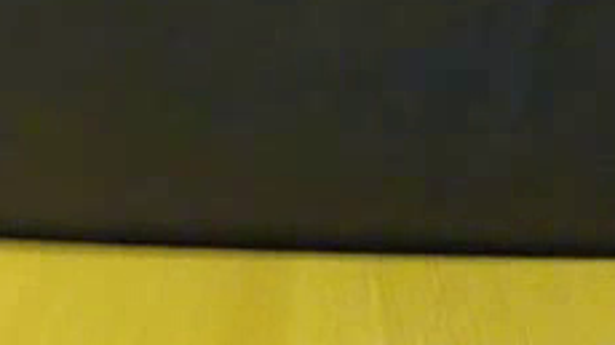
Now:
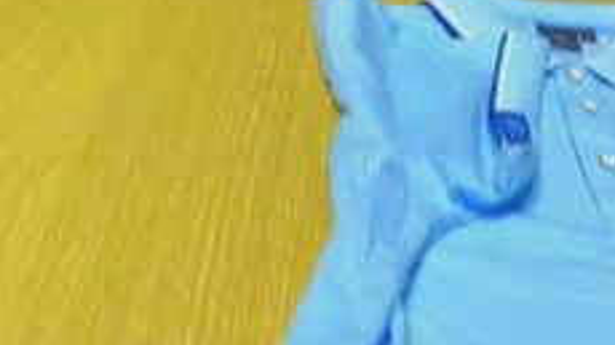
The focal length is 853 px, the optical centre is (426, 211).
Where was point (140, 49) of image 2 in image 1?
out of view
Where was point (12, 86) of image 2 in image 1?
out of view
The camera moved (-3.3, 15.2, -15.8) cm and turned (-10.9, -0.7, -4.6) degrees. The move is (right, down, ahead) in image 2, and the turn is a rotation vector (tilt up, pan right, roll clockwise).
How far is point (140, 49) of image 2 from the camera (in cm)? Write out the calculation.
In image 1: out of view, so can't triangulate
Estimated depth ≈ 41.9 cm
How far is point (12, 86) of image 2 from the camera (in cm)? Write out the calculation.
In image 1: out of view, so can't triangulate
Estimated depth ≈ 37.6 cm
